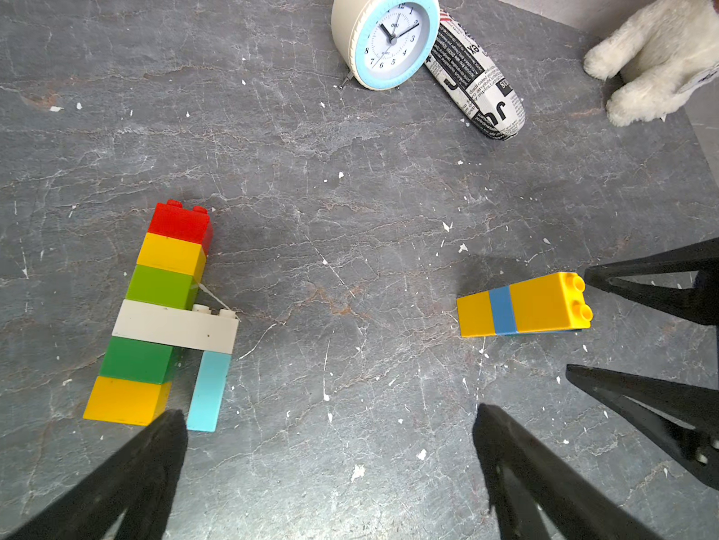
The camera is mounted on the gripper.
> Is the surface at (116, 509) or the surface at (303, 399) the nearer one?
the surface at (116, 509)
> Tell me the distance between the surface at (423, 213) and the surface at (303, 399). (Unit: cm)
about 18.6 centimeters
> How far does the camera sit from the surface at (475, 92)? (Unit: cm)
about 31.6 centimeters
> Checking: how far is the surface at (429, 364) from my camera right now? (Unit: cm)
about 25.5 centimeters
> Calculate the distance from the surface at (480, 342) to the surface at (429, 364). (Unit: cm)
about 5.6 centimeters
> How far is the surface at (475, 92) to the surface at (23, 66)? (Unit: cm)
about 38.3 centimeters
